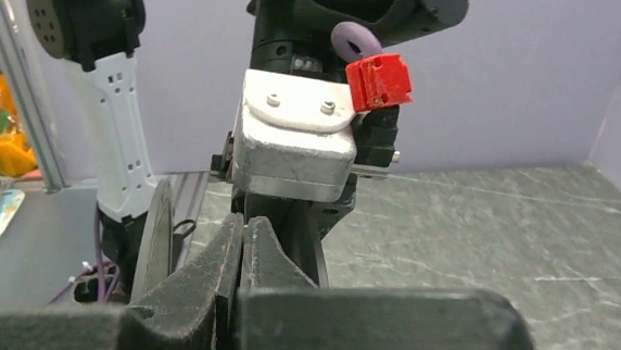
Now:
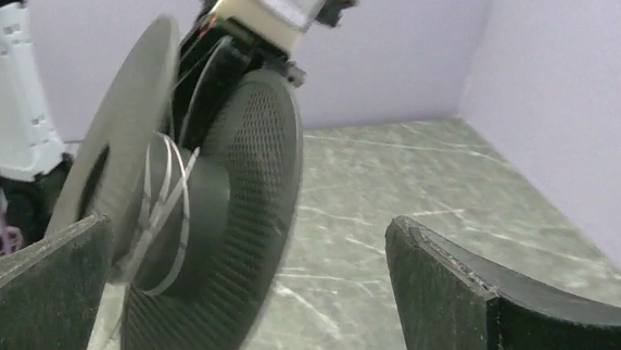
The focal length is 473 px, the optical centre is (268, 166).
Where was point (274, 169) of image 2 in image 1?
moved
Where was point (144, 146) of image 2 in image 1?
moved
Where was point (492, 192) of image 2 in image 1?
out of view
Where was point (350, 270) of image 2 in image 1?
hidden
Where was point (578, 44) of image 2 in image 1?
out of view
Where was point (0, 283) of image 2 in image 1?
on the gripper
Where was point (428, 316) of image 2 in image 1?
on the gripper
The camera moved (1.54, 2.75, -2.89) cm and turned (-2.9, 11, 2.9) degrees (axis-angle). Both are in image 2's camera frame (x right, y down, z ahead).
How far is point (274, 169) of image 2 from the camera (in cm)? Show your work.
Same point in image 1: it moved, so can't triangulate
Estimated depth: about 21.4 cm
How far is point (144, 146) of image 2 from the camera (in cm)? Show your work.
Same point in image 1: it moved, so can't triangulate
Estimated depth: about 19.2 cm
